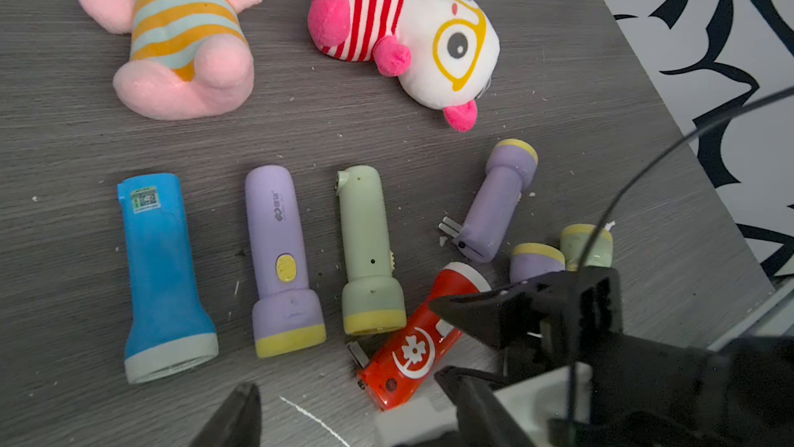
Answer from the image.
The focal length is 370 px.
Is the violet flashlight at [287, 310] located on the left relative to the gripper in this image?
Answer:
yes
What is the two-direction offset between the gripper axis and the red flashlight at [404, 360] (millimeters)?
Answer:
Aligning the claw with the red flashlight at [404, 360] in gripper coordinates takes 34 mm right and 116 mm down.
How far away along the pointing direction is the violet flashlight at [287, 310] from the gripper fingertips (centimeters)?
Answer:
10.7 cm more.
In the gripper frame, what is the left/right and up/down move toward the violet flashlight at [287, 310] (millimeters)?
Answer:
It's 41 mm left and 70 mm down in the gripper's frame.
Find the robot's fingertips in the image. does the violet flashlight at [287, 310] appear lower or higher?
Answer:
In the image, the violet flashlight at [287, 310] appears higher than the robot's fingertips.
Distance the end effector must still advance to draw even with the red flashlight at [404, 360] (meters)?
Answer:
0.111 m more.
